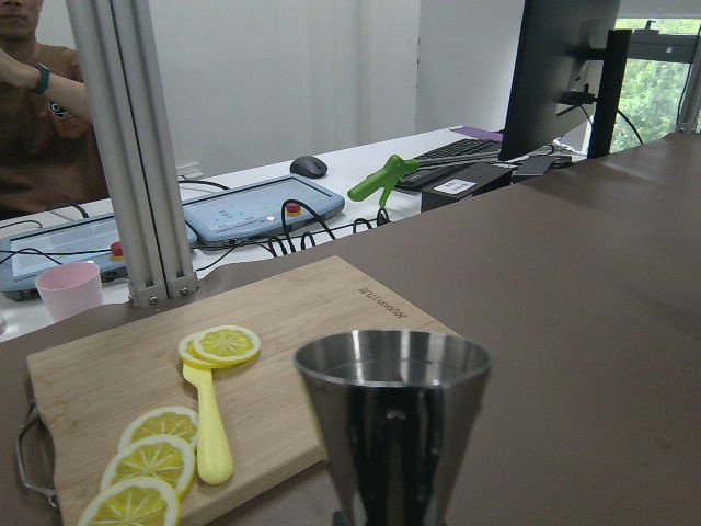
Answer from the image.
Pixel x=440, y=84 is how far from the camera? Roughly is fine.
Somewhere near 95 inches.
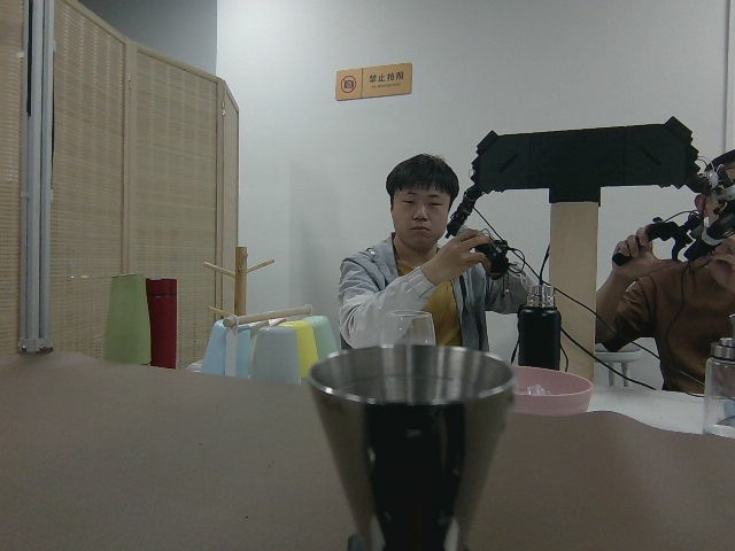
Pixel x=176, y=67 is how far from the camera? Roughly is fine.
Somewhere near 72 inches.
